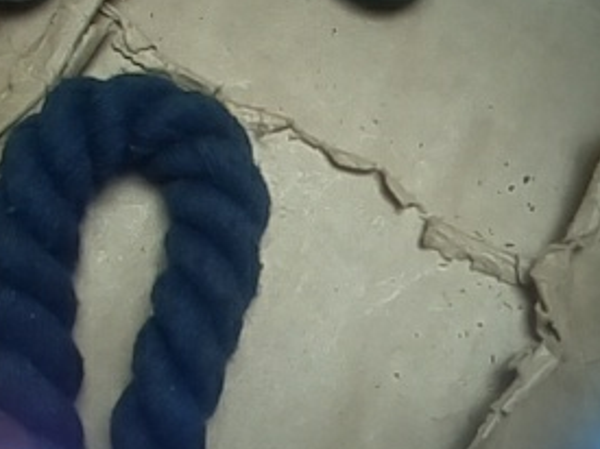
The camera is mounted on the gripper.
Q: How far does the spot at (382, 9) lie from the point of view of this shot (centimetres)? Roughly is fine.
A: 16 centimetres.
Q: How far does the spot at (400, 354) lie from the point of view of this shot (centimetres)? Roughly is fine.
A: 14 centimetres.
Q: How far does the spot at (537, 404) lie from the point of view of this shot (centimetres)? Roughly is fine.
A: 14 centimetres.
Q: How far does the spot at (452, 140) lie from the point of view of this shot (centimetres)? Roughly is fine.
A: 15 centimetres.
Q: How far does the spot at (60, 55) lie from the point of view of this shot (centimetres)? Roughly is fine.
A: 13 centimetres.
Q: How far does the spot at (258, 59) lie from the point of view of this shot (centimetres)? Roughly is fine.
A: 15 centimetres.
